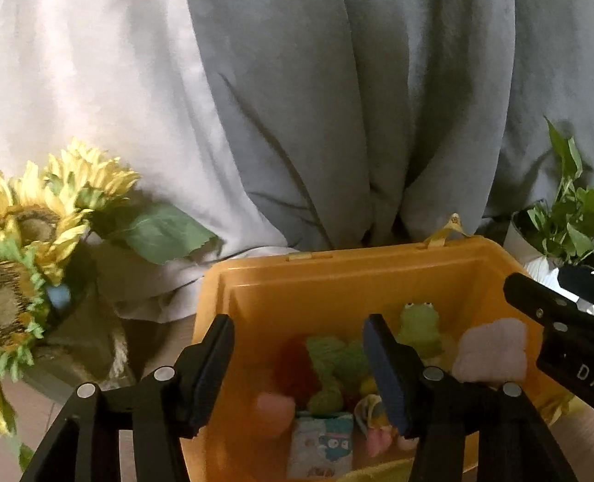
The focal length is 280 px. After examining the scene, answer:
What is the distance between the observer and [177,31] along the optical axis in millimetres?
218

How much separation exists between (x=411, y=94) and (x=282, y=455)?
1.282ft

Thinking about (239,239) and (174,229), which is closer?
(174,229)

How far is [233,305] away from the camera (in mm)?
223

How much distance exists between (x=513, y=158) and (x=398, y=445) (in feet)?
1.272

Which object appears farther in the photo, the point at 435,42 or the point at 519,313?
the point at 435,42

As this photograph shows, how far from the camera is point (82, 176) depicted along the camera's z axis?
0.502 feet

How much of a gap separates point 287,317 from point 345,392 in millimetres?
87

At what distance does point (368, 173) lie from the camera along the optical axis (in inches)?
11.71

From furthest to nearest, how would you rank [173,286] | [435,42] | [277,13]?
[173,286]
[435,42]
[277,13]

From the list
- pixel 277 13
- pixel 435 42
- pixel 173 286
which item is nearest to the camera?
pixel 277 13

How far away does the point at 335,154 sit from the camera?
264 mm

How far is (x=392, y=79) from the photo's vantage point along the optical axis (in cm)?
22.9

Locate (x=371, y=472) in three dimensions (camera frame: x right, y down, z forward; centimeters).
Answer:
(2.8, 8.8, 7.8)

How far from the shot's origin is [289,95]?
22.6cm

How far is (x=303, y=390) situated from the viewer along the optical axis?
23.9 centimetres

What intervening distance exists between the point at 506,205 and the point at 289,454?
0.449m

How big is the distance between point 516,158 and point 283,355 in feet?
1.325

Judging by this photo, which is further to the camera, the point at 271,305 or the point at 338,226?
the point at 338,226

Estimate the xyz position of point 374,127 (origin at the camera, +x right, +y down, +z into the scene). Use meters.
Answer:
(0.078, -0.115, 0.262)

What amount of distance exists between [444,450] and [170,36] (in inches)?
13.85

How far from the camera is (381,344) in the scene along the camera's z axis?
3.78 inches

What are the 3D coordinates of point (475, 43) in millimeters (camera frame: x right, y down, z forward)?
(166, -186, 177)
